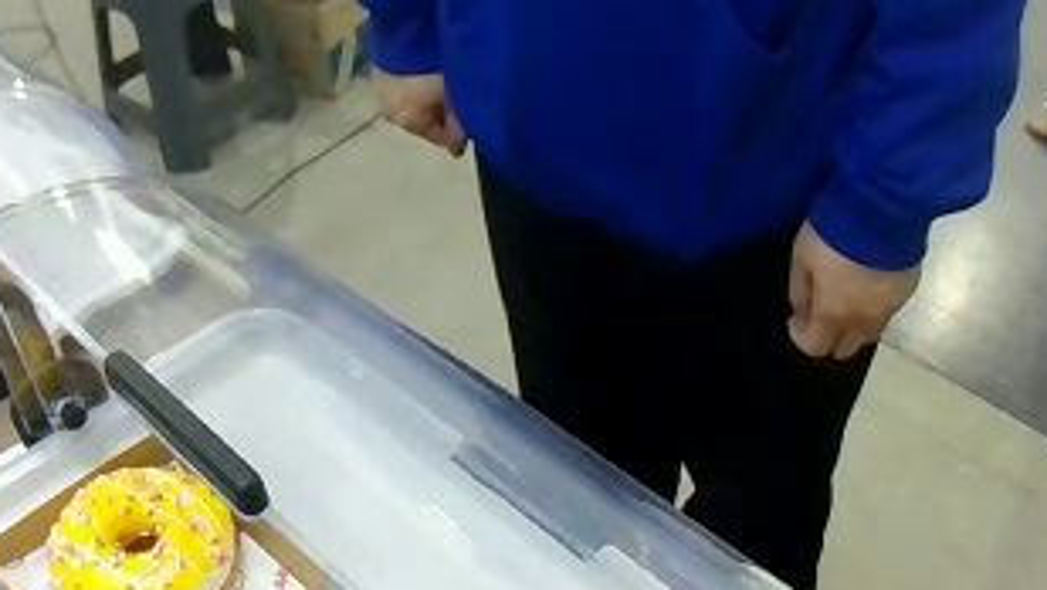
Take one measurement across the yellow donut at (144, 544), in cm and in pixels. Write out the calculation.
Physical span ≈ 9.6 cm
Opposite edges: (49, 551), (235, 551)
Span in pixels = 235 − 49 = 186 px
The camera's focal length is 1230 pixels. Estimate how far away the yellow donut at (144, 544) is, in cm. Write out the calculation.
Depth = focal length × physical span / span in pixels = 1230 × 9.6 / 186 = 63.5 cm
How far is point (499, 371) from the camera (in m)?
1.988
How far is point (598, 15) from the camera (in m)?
0.685
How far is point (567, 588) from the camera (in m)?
0.445
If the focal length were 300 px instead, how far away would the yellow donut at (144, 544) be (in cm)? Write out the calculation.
Depth = focal length × physical span / span in pixels = 300 × 9.6 / 186 = 15.5 cm
